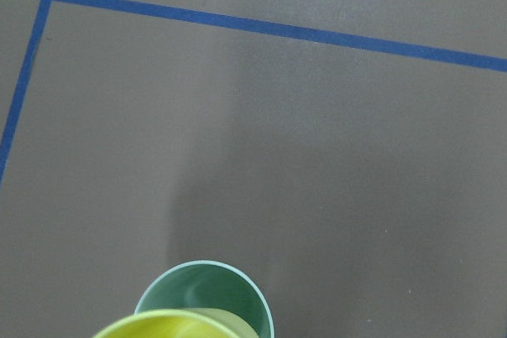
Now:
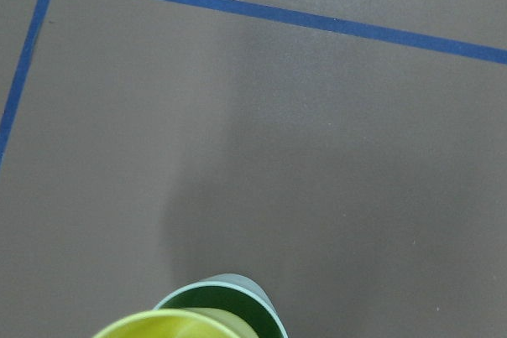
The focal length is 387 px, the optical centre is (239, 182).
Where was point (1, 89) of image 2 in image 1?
[3, 101]
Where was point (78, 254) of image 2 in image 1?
[77, 251]
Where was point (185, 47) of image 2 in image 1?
[171, 58]
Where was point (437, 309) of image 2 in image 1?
[410, 291]
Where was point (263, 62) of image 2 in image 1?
[243, 70]
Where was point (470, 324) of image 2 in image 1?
[440, 304]
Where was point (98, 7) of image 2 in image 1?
[91, 23]
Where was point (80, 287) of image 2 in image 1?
[79, 281]
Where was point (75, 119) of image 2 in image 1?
[72, 127]
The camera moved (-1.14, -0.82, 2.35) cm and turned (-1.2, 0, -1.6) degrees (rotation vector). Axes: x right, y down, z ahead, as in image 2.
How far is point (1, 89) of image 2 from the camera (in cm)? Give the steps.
In image 1: (3, 101)
Lens distortion: small
Corrected for the turn = (3, 101) rotated by (1.2, 0, 1.6) degrees = (4, 86)
Shift in x = 4 - 1 = 3 px, too small to triangulate
Depth: about 29.3 cm
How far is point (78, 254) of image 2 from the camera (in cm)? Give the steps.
In image 1: (77, 251)
Lens distortion: small
Corrected for the turn = (77, 251) rotated by (1.2, 0, 1.6) degrees = (76, 238)
Shift in y = 238 - 254 = -16 px
Pixels from centre = 238 - 182 = 56 px
Depth = (focal length * move down - pixels from centre * move ahead) / shift = (387 * (-0.82) - 56 * 2.35) / (-16) = (-317.34 - 131.6) / (-16) = -448.94 / (-16) = 28.1 cm
